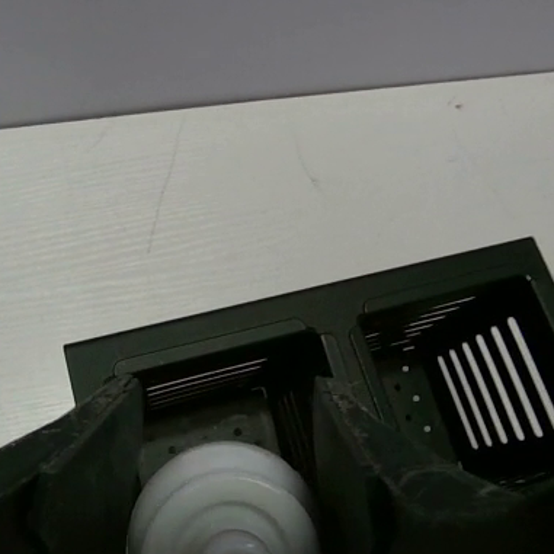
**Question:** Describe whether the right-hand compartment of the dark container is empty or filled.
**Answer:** It looks empty.

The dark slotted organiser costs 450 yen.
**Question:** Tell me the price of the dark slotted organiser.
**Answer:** The dark slotted organiser costs 450 yen.

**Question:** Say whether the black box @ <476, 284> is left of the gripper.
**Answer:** nope

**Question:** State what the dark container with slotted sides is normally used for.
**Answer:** It is normally used for holding and organising small items.

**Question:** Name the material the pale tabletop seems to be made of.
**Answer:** It seems to be made of white-finished wood or a wood-look laminate.

